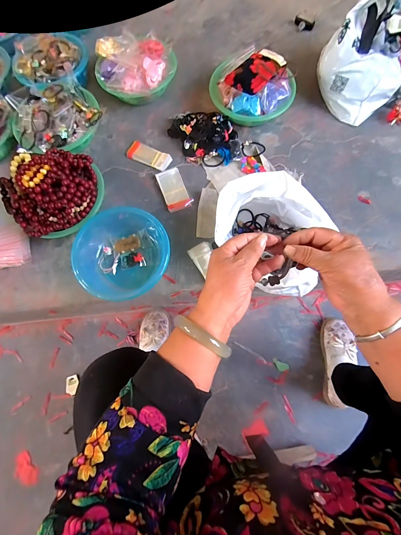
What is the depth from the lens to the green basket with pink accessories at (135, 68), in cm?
77.6
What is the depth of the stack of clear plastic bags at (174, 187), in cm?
70.3
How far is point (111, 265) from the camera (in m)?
0.59
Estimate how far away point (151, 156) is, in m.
0.73
